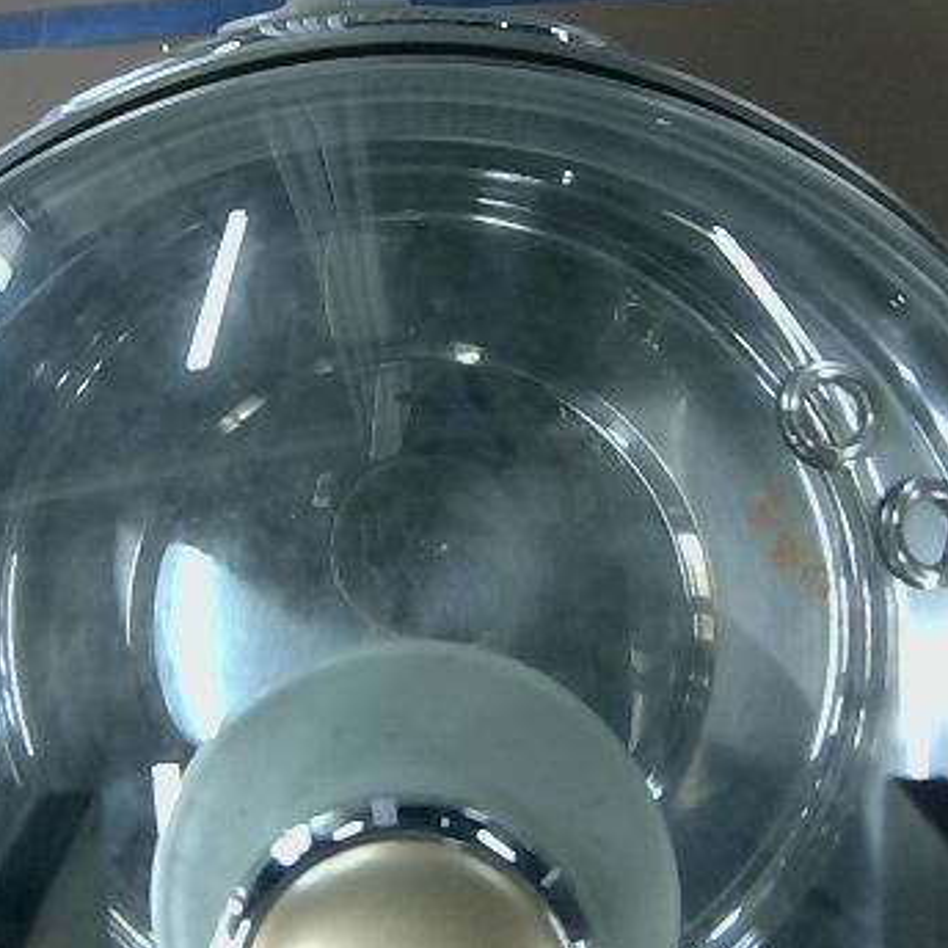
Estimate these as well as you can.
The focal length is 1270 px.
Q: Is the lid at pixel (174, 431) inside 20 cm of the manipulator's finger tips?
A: yes
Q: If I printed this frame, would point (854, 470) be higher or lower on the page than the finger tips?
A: higher
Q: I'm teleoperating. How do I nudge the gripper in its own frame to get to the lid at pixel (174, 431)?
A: left: 4.9 cm, then up: 3.8 cm, then forward: 6.4 cm
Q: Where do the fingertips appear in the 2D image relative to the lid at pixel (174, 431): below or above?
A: below
